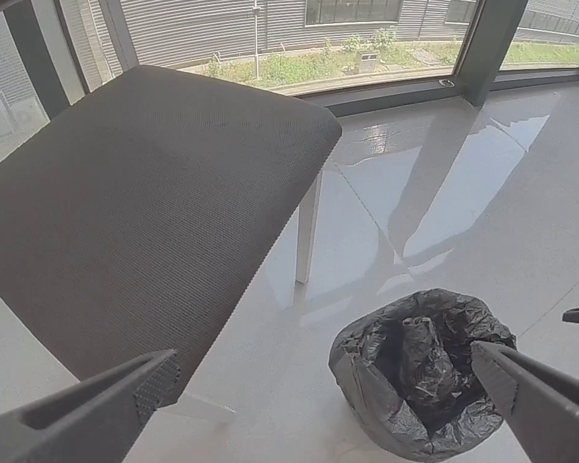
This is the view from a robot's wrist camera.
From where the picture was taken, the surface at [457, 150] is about 1.00 m away.
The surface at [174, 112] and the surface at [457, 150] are 0.98 m apart.
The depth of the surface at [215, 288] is 0.24 m.
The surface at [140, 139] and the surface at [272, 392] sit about 0.50 m from each other.
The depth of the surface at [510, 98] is 1.25 m.
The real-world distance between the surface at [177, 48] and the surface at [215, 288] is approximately 0.78 m.
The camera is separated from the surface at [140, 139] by 0.33 m.
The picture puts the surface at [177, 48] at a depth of 0.75 m.
